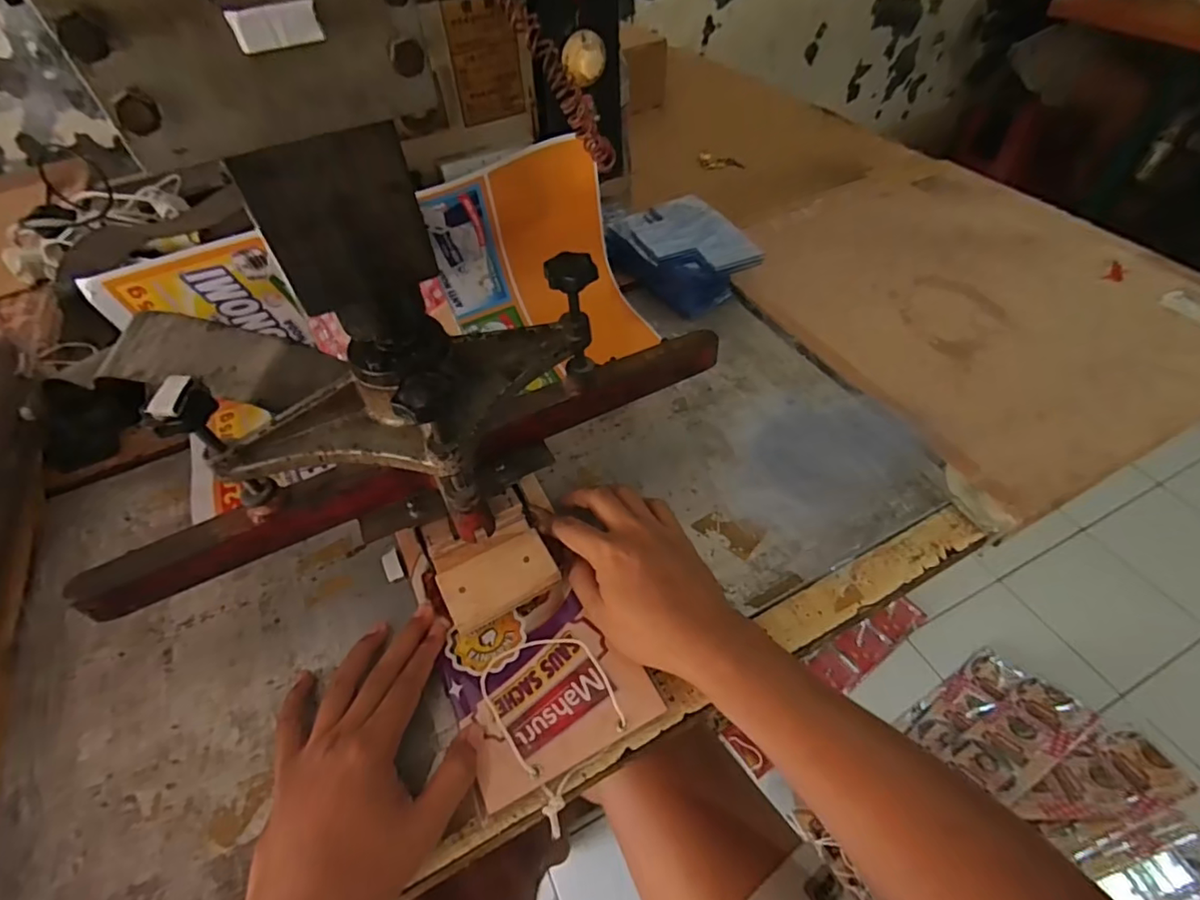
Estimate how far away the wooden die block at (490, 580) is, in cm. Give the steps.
Opposite edges: (441, 599), (547, 546)
True span ≈ 8.6 cm
Span in the image = √((547 - 441)² + (599 - 546)²) = 119 px
Focal length ≈ 560 px
Depth = focal length · true span / span in the image = 560 · 8.6 / 119 = 40.5 cm
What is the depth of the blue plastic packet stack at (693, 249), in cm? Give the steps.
Opposite edges: (616, 212), (720, 304)
True span ≈ 16.4 cm
Span in the image = √((720 - 616)² + (304 - 212)²) = 139 px
Depth = focal length · true span / span in the image = 560 · 16.4 / 139 = 66.1 cm
